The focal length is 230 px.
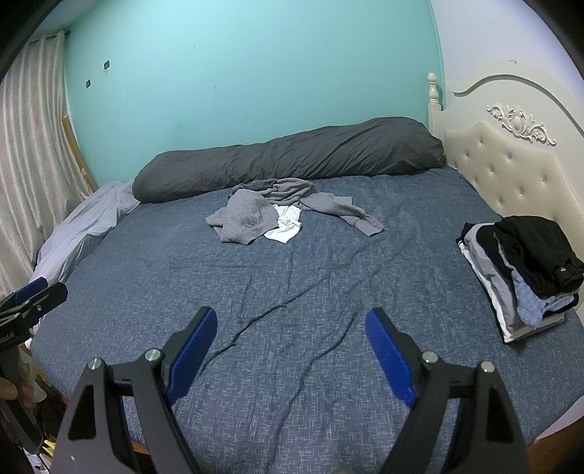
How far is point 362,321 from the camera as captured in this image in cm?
46.5

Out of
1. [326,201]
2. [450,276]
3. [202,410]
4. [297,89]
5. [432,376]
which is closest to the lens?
[432,376]

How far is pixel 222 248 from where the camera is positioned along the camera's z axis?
74.0 centimetres

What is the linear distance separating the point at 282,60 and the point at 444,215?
1.154m

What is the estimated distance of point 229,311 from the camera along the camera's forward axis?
1.768 ft

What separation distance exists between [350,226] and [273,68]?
3.378 feet

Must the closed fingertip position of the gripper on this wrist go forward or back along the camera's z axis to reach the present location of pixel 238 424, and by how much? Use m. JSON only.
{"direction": "forward", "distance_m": 0.183}

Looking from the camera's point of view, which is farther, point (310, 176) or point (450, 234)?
point (310, 176)

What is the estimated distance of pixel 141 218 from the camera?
1.063 m

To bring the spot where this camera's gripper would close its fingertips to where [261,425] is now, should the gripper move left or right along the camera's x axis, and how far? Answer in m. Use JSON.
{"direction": "left", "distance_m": 0.051}

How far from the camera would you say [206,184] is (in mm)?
1097

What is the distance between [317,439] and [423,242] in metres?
0.607

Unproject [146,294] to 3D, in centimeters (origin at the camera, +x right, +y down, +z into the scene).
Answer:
(-45.9, 14.3, 60.3)

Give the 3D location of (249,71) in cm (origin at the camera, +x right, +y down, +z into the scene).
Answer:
(-23.1, -103.9, 98.6)

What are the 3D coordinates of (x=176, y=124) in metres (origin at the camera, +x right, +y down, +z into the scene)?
(-0.756, -0.843, 1.190)

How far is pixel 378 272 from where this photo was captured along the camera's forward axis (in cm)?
56.2

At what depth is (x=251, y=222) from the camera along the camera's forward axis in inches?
30.86

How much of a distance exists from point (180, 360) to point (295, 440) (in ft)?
1.170

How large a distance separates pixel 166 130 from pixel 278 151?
33.82 inches

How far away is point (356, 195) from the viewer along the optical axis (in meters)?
0.897

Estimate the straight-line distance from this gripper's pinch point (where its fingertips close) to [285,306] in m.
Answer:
0.413

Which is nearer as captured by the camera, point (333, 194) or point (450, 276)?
point (450, 276)

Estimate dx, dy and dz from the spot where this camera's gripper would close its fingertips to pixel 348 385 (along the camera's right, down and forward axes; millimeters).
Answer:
(108, 218, 226)

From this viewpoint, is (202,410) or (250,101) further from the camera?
(250,101)

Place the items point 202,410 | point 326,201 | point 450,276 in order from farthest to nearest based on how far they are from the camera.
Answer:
point 326,201
point 450,276
point 202,410

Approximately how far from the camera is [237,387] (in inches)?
15.09

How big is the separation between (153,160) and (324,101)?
3.599ft
